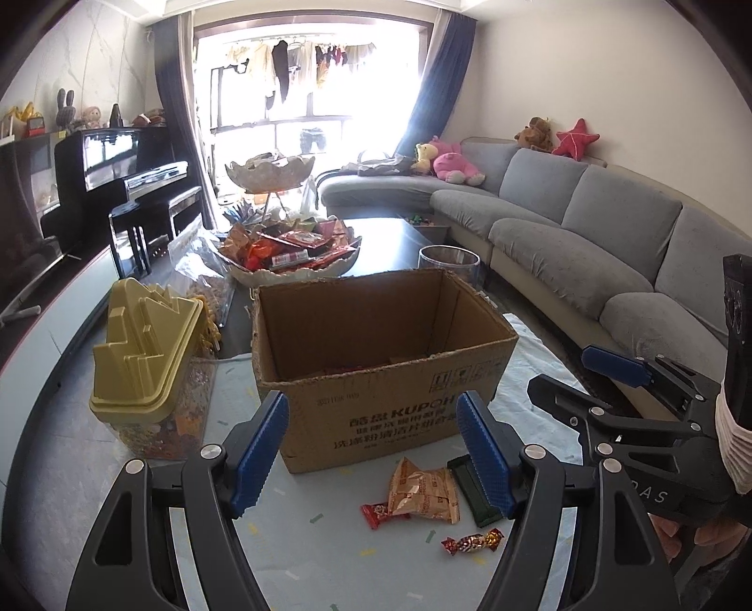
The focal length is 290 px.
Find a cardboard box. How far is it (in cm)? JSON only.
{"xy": [372, 359], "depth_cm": 39.9}
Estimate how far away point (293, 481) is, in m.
0.27
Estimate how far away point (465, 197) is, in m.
1.54
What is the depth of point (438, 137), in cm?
240.3
